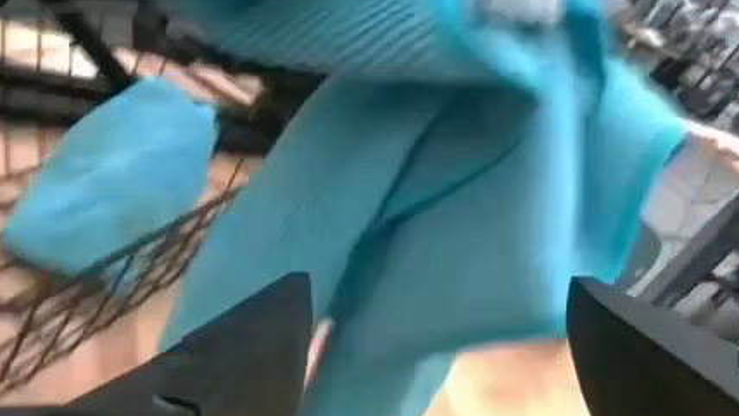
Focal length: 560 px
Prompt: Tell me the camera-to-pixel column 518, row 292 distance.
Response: 4.9 inches.

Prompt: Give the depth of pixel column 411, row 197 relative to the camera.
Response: 5.4 inches.

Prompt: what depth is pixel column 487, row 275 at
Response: 5.0 inches.

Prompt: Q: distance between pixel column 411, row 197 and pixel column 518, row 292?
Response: 1.3 inches.

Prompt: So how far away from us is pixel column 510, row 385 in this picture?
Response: 19.6 inches.

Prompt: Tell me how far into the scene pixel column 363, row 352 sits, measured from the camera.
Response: 5.7 inches.

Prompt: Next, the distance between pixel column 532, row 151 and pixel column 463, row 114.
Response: 0.7 inches.

